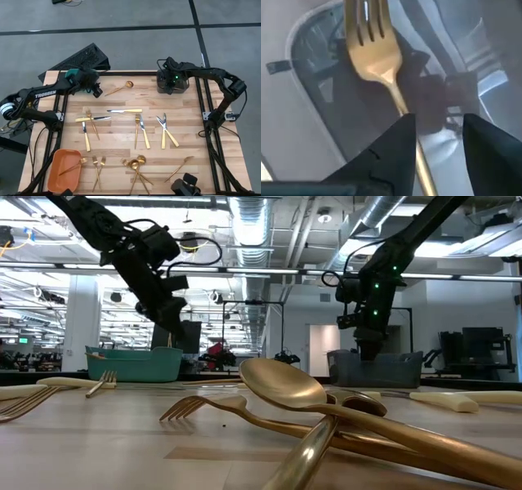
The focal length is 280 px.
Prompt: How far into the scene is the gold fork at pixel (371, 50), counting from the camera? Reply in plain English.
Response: The depth of the gold fork at pixel (371, 50) is 12.4cm.

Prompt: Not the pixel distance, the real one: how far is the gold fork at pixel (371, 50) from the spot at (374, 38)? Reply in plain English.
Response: Measured in 3D, the distance from the gold fork at pixel (371, 50) to the spot at (374, 38) is 0.6cm.

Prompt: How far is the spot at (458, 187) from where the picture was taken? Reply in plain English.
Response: The spot at (458, 187) has a depth from the camera of 15.3cm.

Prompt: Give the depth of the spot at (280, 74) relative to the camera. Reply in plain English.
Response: The distance between the camera and the spot at (280, 74) comes out to 14.0cm.

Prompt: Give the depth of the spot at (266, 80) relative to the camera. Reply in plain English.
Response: The distance between the camera and the spot at (266, 80) comes out to 14.0cm.

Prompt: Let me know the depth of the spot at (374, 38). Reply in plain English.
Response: The distance from the camera to the spot at (374, 38) is 12.4cm.

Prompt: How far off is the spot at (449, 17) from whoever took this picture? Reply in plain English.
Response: The distance between the lens and the spot at (449, 17) is 14.0cm.

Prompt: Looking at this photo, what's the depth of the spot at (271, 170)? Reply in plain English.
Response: From the lens, the spot at (271, 170) is about 14.7cm away.

